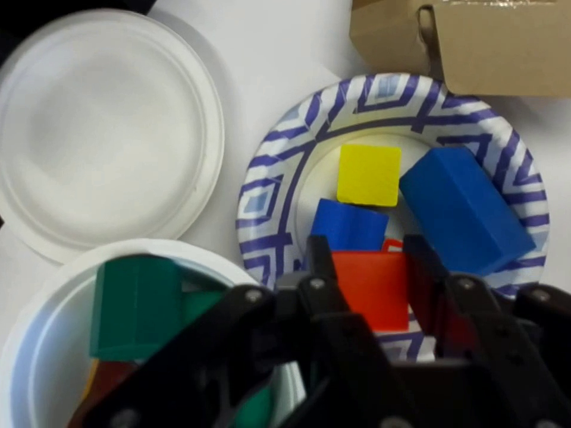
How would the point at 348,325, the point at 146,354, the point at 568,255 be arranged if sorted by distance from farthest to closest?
the point at 568,255, the point at 146,354, the point at 348,325

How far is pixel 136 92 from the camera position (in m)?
0.263

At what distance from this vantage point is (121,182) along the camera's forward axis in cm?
26.4

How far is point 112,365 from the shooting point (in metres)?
0.222

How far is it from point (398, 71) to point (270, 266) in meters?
0.120

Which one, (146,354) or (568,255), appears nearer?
(146,354)

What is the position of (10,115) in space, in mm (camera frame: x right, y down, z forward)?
(-166, -59, 263)

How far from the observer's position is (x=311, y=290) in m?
0.123

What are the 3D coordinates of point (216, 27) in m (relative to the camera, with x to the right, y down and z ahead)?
(-0.041, -0.112, 0.262)

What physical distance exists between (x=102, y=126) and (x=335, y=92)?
0.144 m

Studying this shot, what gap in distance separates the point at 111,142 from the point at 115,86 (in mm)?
34

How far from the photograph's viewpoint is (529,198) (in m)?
0.206

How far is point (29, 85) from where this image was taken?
10.41 inches

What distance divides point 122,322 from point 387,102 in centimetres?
16.3

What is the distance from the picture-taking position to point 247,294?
11.8cm

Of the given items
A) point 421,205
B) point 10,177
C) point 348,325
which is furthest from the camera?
point 10,177

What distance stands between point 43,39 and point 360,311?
24.3cm

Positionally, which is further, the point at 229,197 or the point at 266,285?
the point at 229,197

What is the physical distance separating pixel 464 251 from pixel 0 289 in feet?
0.898

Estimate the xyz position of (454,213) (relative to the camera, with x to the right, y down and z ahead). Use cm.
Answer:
(7.9, 0.0, 20.4)

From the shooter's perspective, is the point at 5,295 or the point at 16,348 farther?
the point at 5,295

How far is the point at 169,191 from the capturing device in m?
0.259

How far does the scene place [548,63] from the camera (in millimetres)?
198
